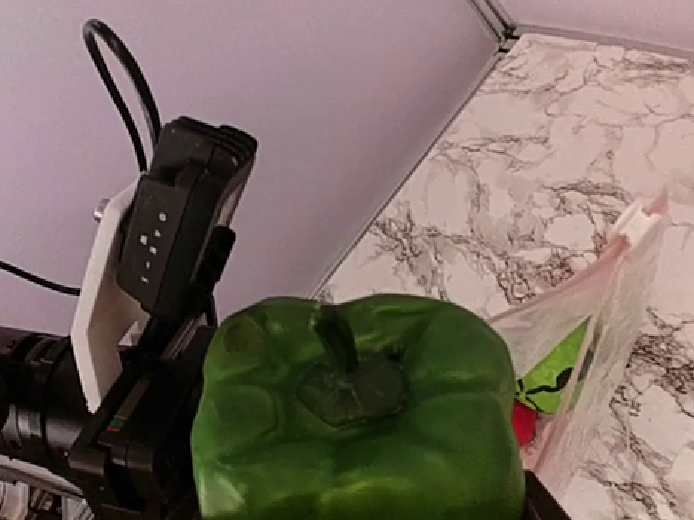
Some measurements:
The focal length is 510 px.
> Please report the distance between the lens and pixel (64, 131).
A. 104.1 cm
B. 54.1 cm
B.
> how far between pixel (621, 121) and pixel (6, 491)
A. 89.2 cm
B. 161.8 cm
B.
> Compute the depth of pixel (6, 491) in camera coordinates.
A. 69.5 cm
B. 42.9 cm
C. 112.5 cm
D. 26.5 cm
C.
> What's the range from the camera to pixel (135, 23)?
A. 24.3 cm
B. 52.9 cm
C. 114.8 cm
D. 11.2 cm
B.
